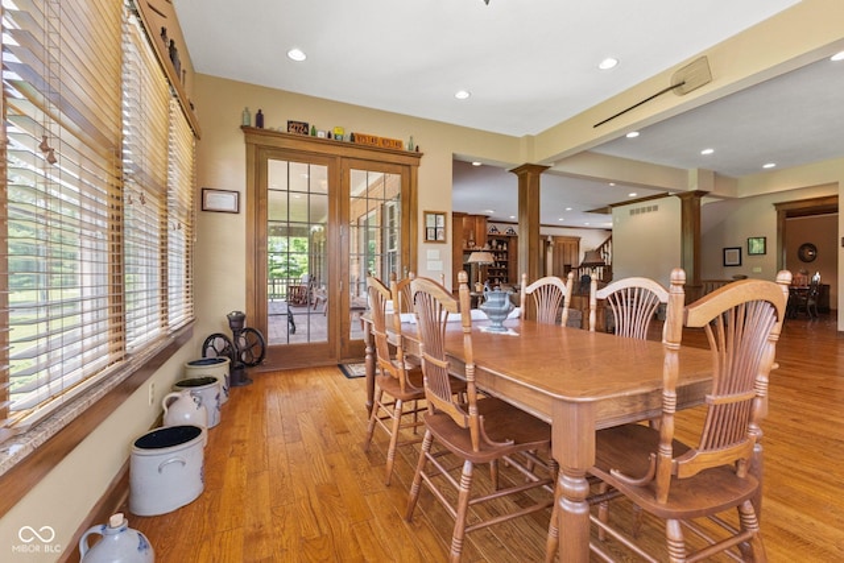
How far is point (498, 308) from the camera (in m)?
1.99
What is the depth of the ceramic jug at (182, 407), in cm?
202.9
